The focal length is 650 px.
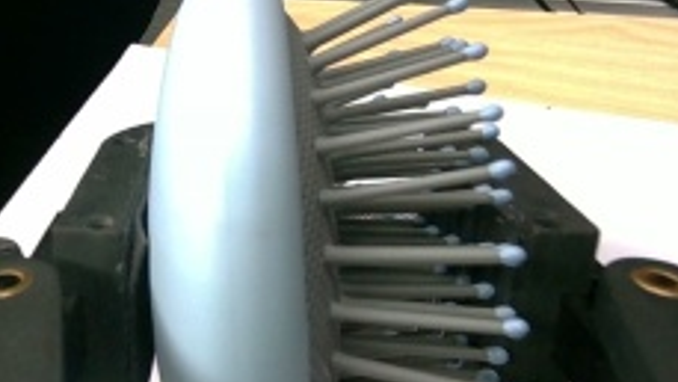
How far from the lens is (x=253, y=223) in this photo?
0.226ft

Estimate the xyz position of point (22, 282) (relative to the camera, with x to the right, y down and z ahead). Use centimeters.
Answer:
(-3.4, 1.0, 6.6)

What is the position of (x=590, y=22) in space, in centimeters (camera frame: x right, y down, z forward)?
(17.1, -11.7, 46.4)

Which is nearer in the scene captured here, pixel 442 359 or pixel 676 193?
pixel 442 359

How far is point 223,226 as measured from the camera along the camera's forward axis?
68mm

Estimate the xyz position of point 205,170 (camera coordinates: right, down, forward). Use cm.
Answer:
(-1.5, -0.2, 6.9)

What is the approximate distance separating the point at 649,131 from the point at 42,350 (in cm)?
38.0

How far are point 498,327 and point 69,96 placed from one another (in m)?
1.320

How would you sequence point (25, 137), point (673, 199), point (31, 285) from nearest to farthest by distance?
point (31, 285) → point (673, 199) → point (25, 137)

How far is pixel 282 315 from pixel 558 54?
430 millimetres

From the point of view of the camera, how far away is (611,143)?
383 millimetres

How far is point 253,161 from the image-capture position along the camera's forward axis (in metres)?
0.070

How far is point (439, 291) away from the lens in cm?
8.8

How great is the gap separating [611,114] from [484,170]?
36.3 centimetres

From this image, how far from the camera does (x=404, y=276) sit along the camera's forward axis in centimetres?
9.0

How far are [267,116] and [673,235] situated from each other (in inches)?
12.69

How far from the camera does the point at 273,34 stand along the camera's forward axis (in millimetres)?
81

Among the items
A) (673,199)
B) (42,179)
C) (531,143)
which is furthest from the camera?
(42,179)

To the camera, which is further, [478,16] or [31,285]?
[478,16]

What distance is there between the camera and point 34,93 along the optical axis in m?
1.167

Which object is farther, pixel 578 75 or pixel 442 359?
pixel 578 75

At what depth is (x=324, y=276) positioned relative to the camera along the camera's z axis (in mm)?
83
